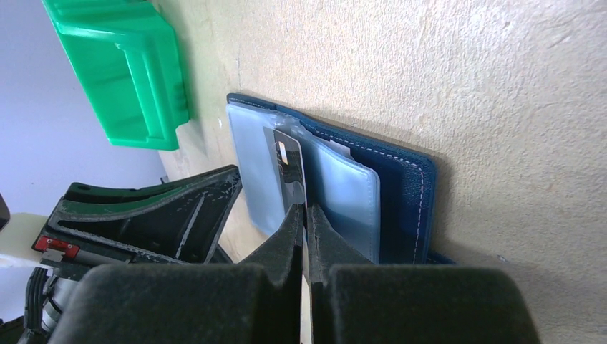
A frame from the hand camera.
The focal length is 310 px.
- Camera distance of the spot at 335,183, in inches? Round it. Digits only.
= 5
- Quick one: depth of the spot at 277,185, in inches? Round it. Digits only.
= 7
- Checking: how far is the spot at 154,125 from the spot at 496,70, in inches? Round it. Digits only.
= 11
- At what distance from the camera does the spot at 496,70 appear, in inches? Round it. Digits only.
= 3
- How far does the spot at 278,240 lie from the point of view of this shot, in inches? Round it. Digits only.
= 4
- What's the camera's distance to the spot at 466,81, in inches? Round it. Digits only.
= 3
